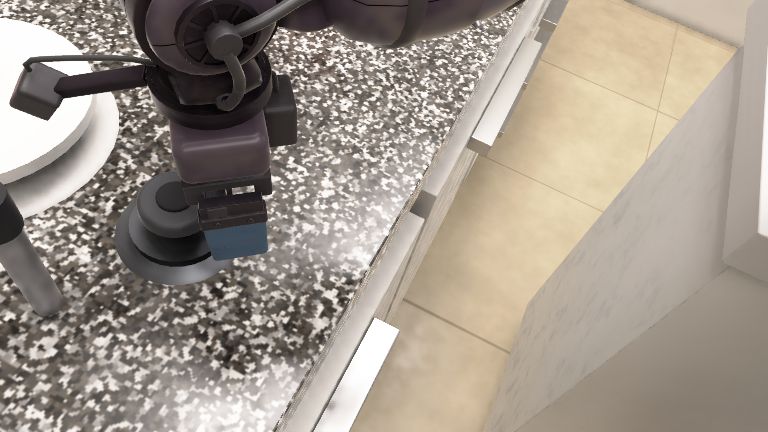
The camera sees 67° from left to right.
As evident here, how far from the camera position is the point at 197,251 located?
449mm

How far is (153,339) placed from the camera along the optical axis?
0.417 metres

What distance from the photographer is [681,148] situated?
2.844 feet

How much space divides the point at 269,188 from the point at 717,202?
532 mm

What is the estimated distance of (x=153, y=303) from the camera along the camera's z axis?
433mm

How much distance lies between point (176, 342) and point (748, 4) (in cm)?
270.7

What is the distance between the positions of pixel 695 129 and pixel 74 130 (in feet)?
2.638

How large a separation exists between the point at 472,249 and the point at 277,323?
4.042ft

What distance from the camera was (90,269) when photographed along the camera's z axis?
0.440m

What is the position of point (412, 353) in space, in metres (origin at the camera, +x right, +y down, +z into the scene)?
(0.070, 0.337, 1.415)

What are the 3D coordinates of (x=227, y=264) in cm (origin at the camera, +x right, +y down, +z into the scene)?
(-12.5, 3.9, 46.2)

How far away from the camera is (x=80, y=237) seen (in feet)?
1.488

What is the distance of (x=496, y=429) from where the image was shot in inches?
45.56

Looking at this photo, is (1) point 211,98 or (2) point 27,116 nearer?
(1) point 211,98

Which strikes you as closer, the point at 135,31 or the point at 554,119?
the point at 135,31

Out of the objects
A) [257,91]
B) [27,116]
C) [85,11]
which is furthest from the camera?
[85,11]

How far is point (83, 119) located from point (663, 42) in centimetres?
248.9

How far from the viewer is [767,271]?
1.685 ft

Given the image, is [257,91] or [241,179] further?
[241,179]

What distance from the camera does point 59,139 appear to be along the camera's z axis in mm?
453

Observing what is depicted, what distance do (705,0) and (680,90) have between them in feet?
1.598

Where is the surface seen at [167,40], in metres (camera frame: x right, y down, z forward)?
(-0.097, -0.079, 0.260)

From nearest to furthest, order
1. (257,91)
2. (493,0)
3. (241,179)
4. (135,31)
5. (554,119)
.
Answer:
(135,31), (493,0), (257,91), (241,179), (554,119)
